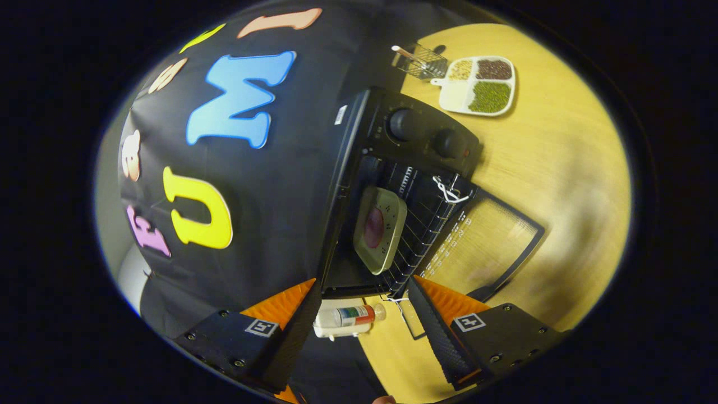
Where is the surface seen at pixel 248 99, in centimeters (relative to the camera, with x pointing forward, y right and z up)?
(31.2, -28.5, 30.8)

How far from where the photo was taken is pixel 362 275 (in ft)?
0.927

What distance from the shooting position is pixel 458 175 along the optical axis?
0.207 m

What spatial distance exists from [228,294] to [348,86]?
1.059 meters

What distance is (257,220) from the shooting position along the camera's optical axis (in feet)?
1.682

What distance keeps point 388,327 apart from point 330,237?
13.37 inches

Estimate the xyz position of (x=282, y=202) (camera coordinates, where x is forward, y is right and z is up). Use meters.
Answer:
(0.510, -0.237, 0.010)

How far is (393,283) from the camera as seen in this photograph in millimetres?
263

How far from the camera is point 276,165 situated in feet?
1.451

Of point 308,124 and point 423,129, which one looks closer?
point 423,129

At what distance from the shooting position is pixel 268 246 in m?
0.574

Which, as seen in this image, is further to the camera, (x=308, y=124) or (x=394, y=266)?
(x=308, y=124)

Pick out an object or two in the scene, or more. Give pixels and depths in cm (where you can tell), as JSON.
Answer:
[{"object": "wire basket", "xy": [420, 60]}, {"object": "wooden table", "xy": [561, 157]}, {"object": "pale square plate", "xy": [387, 246]}, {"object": "black electric oven", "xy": [415, 134], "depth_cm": 15.5}]

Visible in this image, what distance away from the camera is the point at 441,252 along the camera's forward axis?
0.234 m

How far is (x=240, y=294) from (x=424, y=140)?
3.105 ft

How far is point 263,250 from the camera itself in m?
0.577

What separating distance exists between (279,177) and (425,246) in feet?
1.392

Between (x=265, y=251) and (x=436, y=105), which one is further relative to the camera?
(x=265, y=251)
